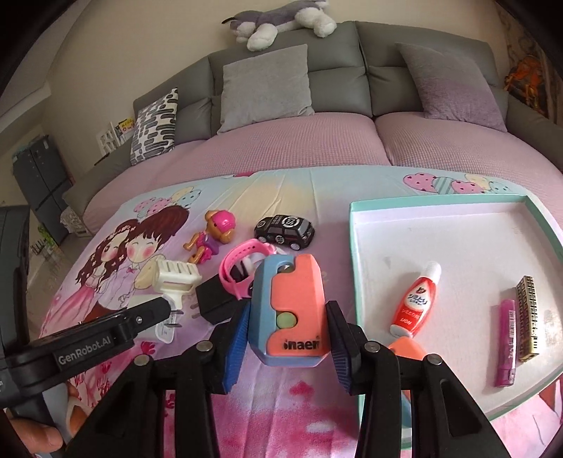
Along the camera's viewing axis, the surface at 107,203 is 75 centimeters out.
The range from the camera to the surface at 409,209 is 22 centimeters.
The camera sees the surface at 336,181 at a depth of 32 centimeters.
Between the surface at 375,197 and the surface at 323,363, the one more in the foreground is the surface at 323,363.
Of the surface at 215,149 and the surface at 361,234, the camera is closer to the surface at 361,234.
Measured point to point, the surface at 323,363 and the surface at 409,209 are 19 centimeters apart.
